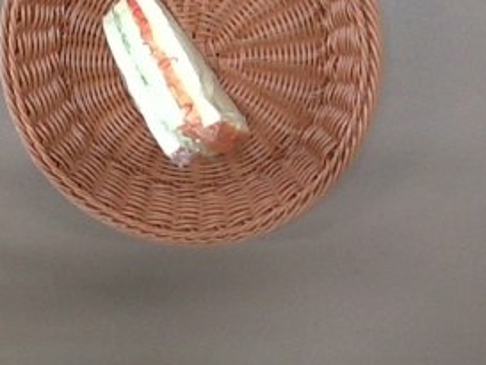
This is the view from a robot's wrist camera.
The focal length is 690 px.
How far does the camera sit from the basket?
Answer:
around 0.565 m
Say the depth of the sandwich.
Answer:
around 0.487 m
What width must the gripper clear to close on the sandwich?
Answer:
around 0.056 m
